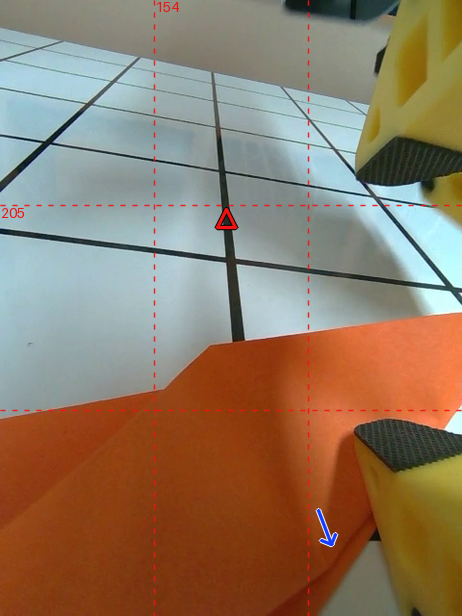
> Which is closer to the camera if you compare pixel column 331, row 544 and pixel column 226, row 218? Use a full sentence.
Of pixel column 331, row 544 and pixel column 226, row 218, nearest the camera position is pixel column 331, row 544.
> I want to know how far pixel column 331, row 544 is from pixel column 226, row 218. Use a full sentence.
The segment joining pixel column 331, row 544 and pixel column 226, row 218 has a length of 14.1 centimetres.
